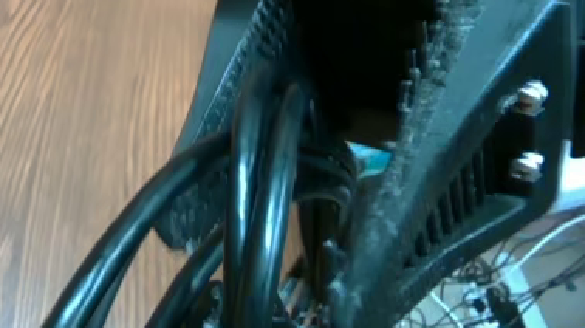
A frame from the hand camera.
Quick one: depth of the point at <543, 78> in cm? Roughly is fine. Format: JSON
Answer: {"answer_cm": 11}
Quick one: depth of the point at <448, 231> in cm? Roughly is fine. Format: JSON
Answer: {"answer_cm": 12}
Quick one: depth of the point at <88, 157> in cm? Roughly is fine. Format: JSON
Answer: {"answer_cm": 52}
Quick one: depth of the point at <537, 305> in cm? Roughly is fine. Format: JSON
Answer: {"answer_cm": 176}
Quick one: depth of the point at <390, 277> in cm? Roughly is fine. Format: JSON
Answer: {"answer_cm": 10}
